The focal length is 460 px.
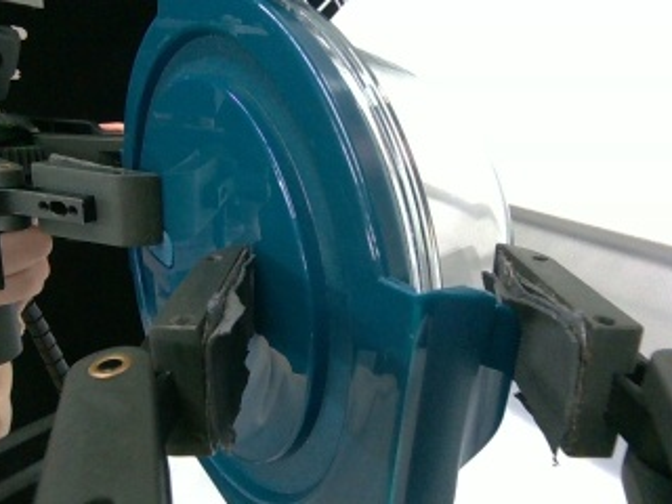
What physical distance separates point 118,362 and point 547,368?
6.5 centimetres

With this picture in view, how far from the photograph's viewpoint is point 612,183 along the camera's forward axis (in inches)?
14.64

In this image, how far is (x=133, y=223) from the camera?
0.472 feet

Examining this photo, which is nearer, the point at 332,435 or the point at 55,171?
the point at 332,435

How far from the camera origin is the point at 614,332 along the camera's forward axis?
0.211 ft

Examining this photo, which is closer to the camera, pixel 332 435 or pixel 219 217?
pixel 332 435

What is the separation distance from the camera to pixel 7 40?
0.19 m

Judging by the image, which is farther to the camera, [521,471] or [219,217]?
[521,471]

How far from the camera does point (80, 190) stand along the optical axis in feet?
0.46

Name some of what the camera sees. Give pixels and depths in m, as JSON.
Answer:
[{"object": "container", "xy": [309, 211], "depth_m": 0.081}]

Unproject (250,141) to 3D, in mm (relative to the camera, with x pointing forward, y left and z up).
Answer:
(92, 17, 22)

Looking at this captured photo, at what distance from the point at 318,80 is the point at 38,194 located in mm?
108

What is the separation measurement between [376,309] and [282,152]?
0.04 m

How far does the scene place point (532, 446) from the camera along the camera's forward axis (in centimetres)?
31.3

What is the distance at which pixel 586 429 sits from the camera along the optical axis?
0.07 meters

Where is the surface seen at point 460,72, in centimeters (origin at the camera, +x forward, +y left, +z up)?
(53.9, -14.8, 21.3)

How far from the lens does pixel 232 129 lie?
0.317 feet

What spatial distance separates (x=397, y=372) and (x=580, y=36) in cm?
51.6
